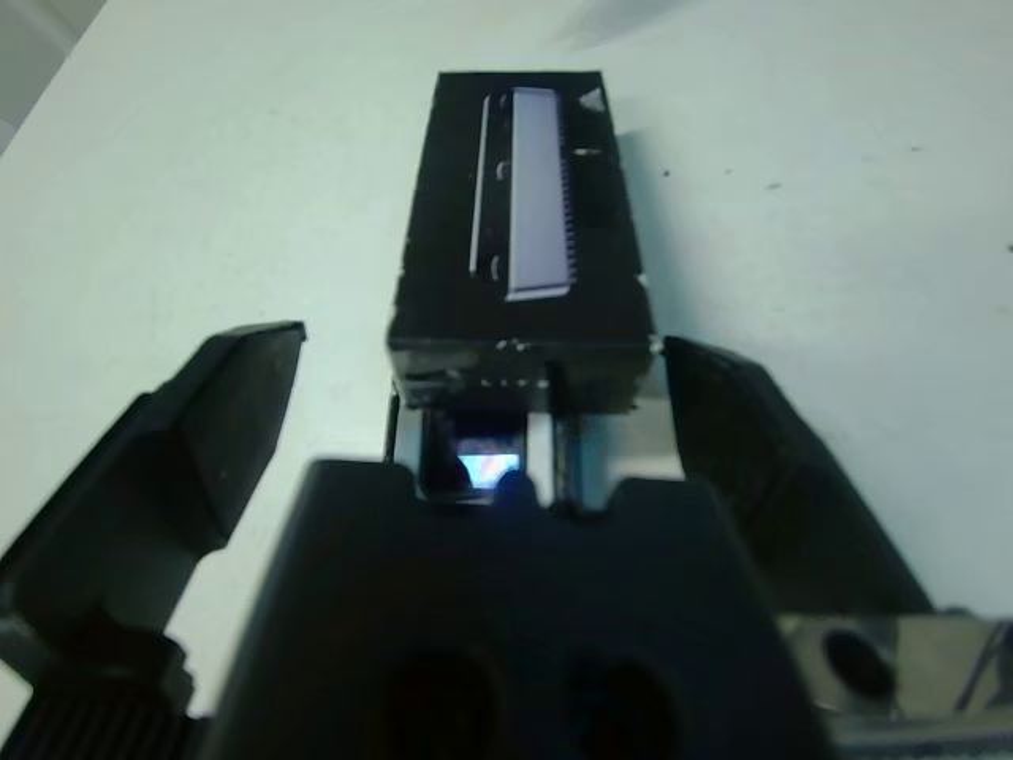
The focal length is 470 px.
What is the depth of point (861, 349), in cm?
12.2
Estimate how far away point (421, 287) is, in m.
0.104
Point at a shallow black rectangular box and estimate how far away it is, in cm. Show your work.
Position in the image: (523, 296)
Opposite edges: (405, 243), (635, 243)
Size in pixels = 635 − 405 = 230 px
Real size ≈ 5.5 cm
Depth = focal length × real size ÷ size in pixels = 470 × 5.5 ÷ 230 = 11.2 cm
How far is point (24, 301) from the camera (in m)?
0.299
